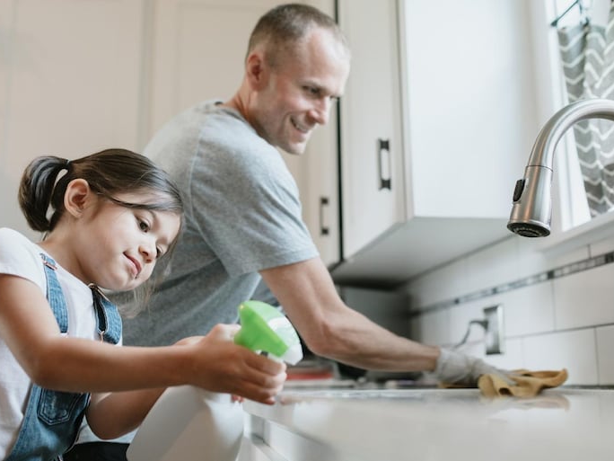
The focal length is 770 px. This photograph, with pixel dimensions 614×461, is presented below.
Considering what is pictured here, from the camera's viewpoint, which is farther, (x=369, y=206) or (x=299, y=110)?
(x=369, y=206)

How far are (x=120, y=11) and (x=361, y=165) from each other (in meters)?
1.31

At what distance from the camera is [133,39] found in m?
2.74

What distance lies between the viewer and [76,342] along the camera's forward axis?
532 mm

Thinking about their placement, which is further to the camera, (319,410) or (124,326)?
(124,326)

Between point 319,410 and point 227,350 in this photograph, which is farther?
point 319,410

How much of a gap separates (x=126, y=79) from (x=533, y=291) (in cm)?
172

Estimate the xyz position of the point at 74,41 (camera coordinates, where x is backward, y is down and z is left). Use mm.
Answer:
(-2718, -670, 828)

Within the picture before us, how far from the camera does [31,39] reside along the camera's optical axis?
8.82ft

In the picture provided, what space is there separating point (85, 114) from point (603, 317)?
1.95 meters

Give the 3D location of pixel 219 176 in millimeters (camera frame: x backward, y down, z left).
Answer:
(-1194, -84, 136)

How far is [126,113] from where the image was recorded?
2.68m

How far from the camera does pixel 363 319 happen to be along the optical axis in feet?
4.25

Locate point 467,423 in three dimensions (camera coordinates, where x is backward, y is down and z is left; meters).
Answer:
(-0.60, 0.15, -0.13)

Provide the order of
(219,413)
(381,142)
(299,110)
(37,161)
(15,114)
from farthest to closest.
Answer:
(15,114) → (381,142) → (299,110) → (37,161) → (219,413)

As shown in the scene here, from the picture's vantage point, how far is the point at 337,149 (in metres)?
2.25

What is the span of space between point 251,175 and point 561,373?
55 centimetres

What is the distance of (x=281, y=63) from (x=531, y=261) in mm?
644

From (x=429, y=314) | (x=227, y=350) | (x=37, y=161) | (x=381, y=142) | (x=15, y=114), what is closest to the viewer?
(x=227, y=350)

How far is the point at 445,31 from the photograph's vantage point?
158cm

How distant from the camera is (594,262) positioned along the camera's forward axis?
1.32 metres

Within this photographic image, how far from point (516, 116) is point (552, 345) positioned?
1.51ft

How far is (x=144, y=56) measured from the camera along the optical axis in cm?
275
